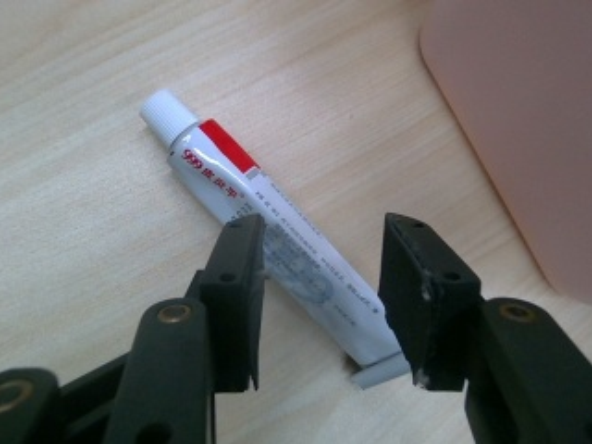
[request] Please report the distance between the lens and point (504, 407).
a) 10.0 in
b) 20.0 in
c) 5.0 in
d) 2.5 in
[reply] d
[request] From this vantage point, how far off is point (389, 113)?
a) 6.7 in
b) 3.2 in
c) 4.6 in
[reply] a
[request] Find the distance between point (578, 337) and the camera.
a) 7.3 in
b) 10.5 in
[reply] a
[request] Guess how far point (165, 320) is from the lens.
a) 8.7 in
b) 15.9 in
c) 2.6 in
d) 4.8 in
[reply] c
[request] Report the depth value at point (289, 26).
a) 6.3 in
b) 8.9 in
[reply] a
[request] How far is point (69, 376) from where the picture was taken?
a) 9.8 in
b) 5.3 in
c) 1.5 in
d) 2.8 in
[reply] b
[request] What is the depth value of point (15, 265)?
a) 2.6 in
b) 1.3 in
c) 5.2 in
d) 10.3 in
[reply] c
